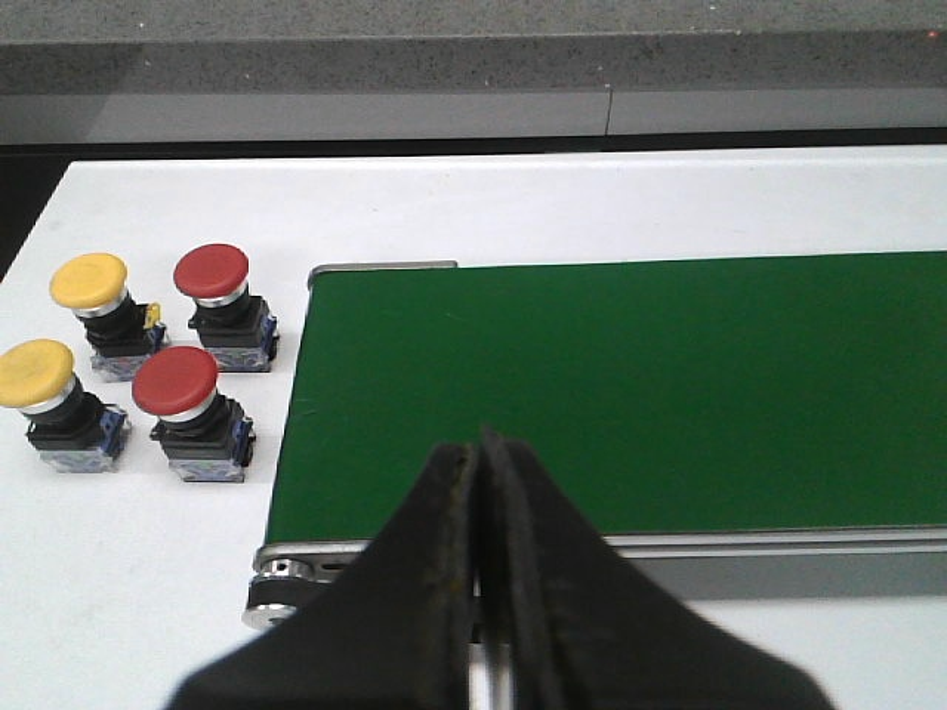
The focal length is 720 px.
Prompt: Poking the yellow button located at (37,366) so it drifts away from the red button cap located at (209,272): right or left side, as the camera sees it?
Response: right

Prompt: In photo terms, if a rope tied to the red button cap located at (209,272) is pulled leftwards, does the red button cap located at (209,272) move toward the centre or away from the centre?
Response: away from the centre

